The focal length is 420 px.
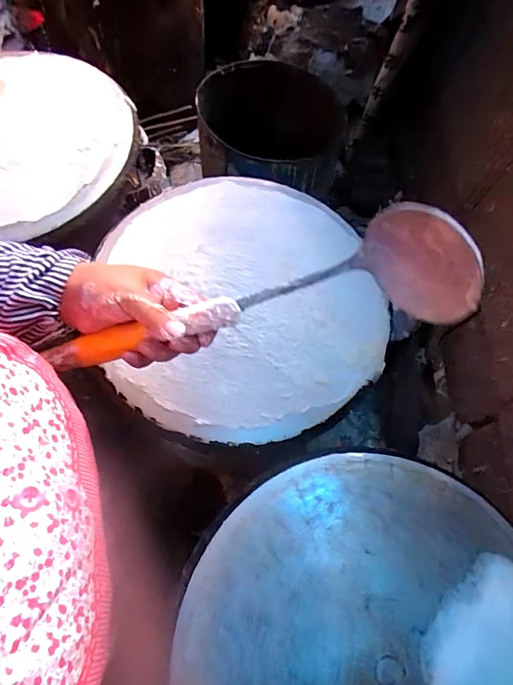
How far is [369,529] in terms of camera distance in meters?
0.421

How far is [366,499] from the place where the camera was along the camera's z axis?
1.434 feet

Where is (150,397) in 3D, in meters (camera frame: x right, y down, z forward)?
(-0.119, 0.062, 0.471)

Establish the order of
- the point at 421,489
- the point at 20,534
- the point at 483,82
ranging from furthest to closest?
the point at 483,82 > the point at 421,489 > the point at 20,534

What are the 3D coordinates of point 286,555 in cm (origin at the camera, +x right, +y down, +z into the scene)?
(2.9, 20.7, 40.8)

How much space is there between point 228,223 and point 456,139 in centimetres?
74.6

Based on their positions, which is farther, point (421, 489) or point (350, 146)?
point (350, 146)

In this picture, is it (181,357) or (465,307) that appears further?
(181,357)

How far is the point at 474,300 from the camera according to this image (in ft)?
0.940

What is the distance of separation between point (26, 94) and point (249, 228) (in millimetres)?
417

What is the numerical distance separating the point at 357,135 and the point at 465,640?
1.064 metres

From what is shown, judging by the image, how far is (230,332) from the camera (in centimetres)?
49.4

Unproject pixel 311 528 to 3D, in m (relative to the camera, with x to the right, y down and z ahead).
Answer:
(0.056, 0.186, 0.422)

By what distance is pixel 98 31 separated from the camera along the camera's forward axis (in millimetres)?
890

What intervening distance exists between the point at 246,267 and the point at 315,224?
116 millimetres

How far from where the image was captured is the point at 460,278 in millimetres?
316

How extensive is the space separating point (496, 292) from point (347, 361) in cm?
41.2

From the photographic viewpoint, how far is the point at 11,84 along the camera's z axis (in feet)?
2.131

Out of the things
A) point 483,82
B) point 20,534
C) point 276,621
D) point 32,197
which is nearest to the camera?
point 20,534

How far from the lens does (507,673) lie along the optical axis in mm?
377

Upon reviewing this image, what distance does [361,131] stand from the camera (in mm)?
1059

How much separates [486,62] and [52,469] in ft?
3.249

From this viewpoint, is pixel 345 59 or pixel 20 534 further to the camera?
pixel 345 59
